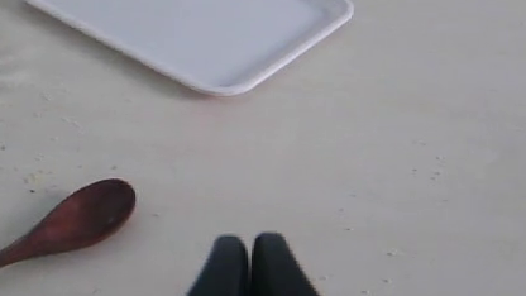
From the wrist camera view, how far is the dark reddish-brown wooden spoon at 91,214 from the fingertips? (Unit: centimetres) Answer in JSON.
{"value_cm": 25.4}

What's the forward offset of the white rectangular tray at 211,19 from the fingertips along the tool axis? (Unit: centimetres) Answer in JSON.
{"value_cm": 44.3}

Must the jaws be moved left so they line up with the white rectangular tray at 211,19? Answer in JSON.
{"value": true}

